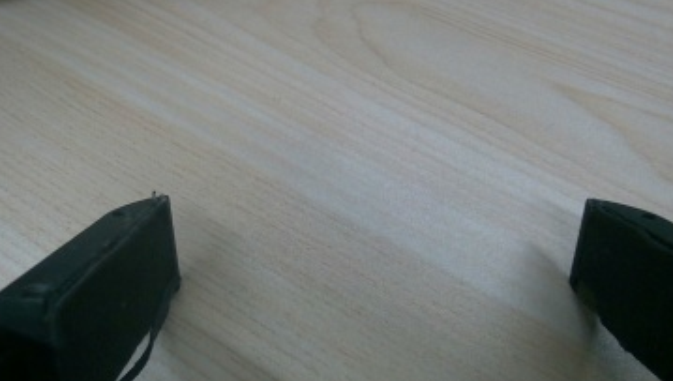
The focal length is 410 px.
Along the camera's viewing axis, point (233, 276) is 9.8 cm out.
Relative to the camera, point (643, 77) sits at a depth of 12.4 cm.
The distance of point (74, 38) from point (233, 276) is about 10.1 cm.
Of point (102, 77) and point (96, 252), nearest the camera position is point (96, 252).
Point (315, 91) sits 12.3 cm from the camera.
Measured from the camera, point (589, 17) is 13.6 cm away.
